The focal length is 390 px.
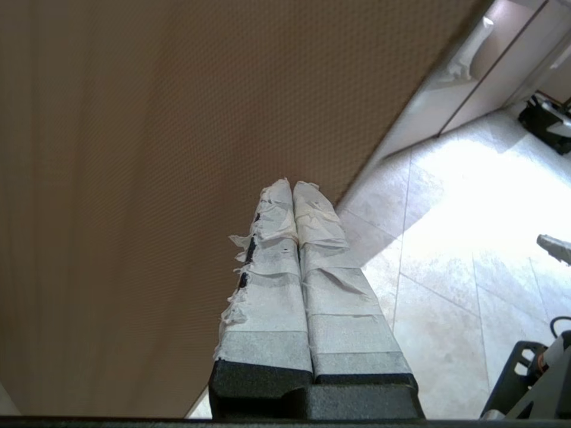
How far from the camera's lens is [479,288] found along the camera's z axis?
1660 millimetres

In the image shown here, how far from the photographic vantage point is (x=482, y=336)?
1428mm

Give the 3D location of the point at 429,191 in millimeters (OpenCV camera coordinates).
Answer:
(792, -124, 2199)

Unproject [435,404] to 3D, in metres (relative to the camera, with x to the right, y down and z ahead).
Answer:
(0.428, 0.546, 1.120)

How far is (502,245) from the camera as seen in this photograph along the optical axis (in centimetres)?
201.4

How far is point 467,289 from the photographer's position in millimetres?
1619

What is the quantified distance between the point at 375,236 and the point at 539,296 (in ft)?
2.636

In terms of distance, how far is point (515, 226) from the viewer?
224.5 centimetres

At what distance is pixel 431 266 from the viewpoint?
165.3 cm

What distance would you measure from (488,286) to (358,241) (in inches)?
24.27

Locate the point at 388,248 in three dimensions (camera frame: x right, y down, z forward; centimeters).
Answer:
(42.2, 14.2, 163.3)

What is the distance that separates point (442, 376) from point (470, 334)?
272mm

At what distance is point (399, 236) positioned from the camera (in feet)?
5.683

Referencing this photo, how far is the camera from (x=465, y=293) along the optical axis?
1.591m

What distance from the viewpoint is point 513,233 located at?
2.165 meters
